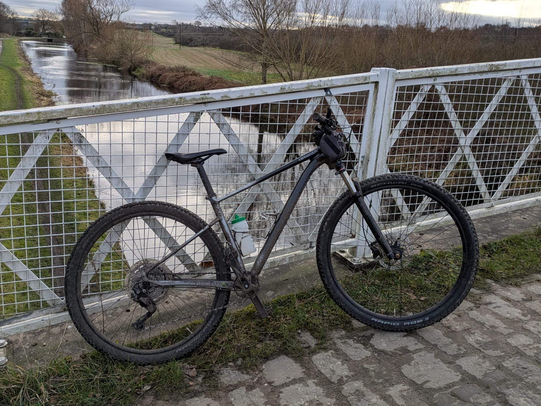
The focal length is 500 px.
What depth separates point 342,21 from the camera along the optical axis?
16.8 metres

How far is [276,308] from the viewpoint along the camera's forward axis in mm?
3205

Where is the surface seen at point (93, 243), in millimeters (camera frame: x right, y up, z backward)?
(-913, -208, -2607)

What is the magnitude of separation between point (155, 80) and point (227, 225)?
33147 mm

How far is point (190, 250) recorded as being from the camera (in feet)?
10.4

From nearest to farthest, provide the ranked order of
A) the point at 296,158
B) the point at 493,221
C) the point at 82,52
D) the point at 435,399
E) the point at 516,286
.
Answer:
the point at 435,399 < the point at 296,158 < the point at 516,286 < the point at 493,221 < the point at 82,52

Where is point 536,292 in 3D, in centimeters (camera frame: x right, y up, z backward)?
(187, -63, -348)

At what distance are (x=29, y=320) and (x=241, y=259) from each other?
4.01ft

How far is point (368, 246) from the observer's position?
352 centimetres

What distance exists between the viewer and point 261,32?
726 inches

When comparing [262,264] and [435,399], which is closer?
[435,399]

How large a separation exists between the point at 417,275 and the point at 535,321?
815 millimetres

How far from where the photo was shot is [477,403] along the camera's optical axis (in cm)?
236

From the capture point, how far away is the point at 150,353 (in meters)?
2.67

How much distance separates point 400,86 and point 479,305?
1720mm

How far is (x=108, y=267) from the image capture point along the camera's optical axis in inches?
236

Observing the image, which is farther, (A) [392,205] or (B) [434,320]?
(A) [392,205]

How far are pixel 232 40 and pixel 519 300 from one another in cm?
1905

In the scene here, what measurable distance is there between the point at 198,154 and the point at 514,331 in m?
2.15

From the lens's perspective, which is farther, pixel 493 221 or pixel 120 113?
pixel 493 221

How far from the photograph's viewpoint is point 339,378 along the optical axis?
2.57m

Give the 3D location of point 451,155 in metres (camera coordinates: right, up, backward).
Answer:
(2.60, 0.68, -7.15)

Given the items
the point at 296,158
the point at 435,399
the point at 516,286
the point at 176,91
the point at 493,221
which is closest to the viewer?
the point at 435,399
